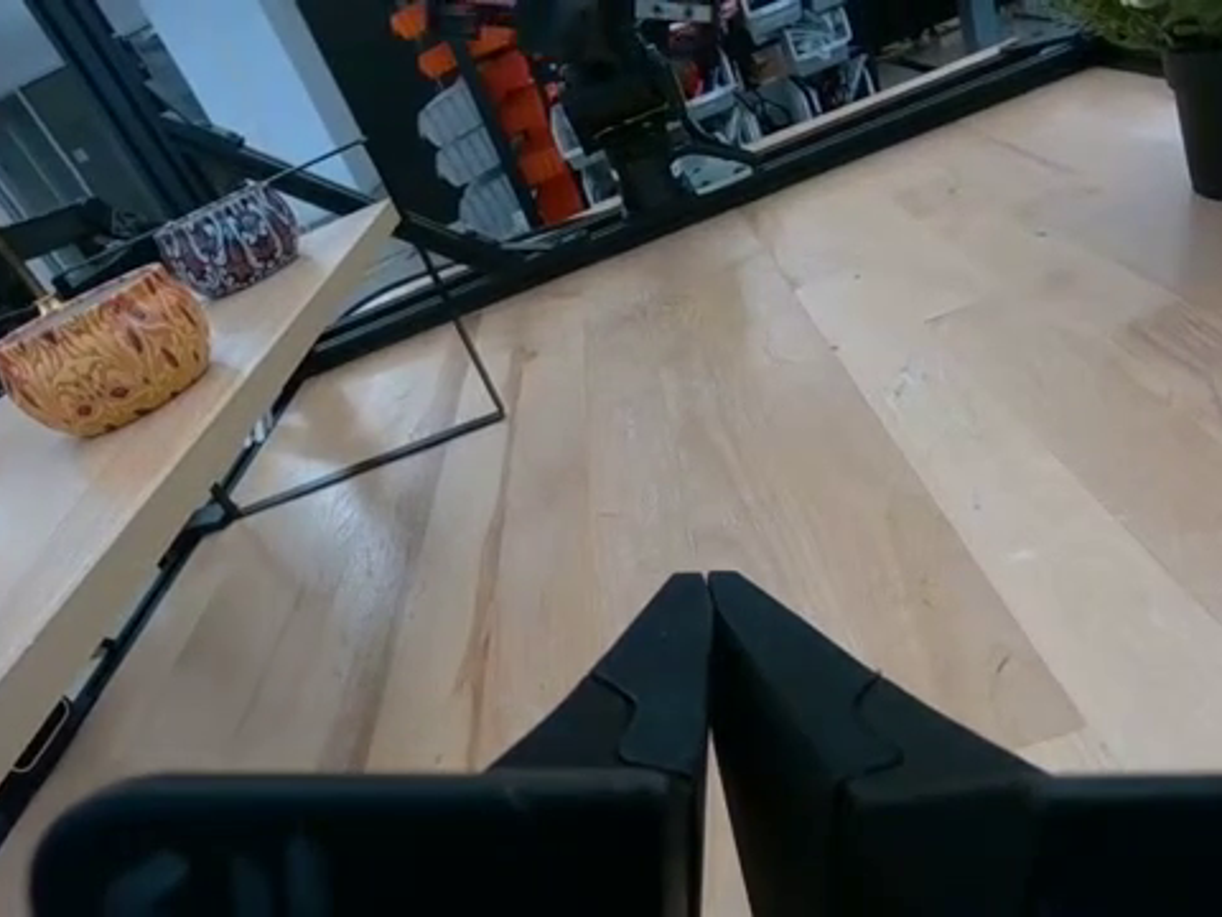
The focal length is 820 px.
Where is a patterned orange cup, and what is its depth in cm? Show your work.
Location: (100, 360)
Edge pixels: (18, 405), (200, 308)
Size in pixels = √((200 − 18)² + (405 − 308)²) = 206 px
Physical size ≈ 6.1 cm
Depth = focal length × physical size ÷ size in pixels = 820 × 6.1 ÷ 206 = 24.3 cm
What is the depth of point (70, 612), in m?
0.16
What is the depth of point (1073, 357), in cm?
35.2
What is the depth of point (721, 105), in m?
2.19
